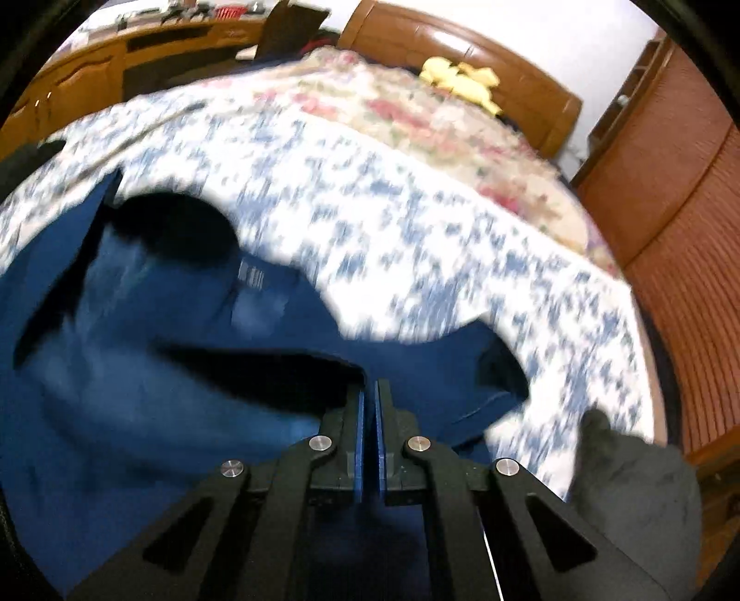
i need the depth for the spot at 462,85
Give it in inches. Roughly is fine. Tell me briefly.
The distance between the lens and the spot at 462,85 is 43 inches.

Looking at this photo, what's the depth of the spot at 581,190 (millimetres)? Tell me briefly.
From the viewpoint of this photo, the spot at 581,190 is 1014 millimetres away.

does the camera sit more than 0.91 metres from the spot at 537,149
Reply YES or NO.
YES

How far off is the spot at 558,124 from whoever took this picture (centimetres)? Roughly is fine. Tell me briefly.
From the lens, the spot at 558,124 is about 114 centimetres away.

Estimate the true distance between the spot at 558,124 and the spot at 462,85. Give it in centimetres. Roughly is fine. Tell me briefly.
Going straight from the spot at 558,124 to the spot at 462,85 covers 65 centimetres.

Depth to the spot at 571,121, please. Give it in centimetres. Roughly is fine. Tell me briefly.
From the viewpoint of this photo, the spot at 571,121 is 111 centimetres away.

